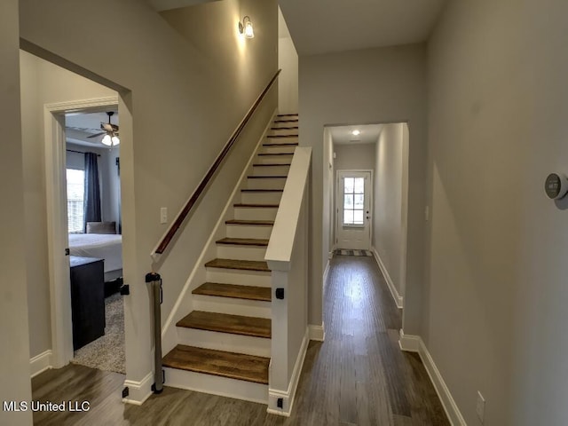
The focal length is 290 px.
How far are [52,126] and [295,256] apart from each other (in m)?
2.14

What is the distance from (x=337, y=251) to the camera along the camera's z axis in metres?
7.05

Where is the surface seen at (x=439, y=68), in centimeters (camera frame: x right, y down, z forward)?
(113, -105, 207)

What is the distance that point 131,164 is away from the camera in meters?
1.81

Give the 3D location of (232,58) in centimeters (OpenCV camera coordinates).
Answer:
(-61, -185, 342)

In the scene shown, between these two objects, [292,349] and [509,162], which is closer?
[509,162]

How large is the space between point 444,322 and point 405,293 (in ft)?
2.03

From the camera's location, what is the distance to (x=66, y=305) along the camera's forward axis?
2.37m

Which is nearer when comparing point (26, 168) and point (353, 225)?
point (26, 168)

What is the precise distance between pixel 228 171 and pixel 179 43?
4.30ft

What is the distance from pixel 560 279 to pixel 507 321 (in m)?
0.38

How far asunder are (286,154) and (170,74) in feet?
6.88

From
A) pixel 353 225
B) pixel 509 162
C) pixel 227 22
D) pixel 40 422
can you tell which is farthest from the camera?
pixel 353 225

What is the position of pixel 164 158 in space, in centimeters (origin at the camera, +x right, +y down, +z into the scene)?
(-89, -41, 213)

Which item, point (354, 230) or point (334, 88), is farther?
point (354, 230)

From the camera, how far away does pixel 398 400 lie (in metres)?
1.93

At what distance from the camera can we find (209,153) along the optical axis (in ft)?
9.36

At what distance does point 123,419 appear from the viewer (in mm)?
1781

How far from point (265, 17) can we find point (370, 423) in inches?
217

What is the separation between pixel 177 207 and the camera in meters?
2.31

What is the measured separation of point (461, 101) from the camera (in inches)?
66.4

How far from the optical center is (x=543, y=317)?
945mm

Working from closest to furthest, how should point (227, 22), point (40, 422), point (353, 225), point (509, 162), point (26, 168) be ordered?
point (509, 162) → point (40, 422) → point (26, 168) → point (227, 22) → point (353, 225)
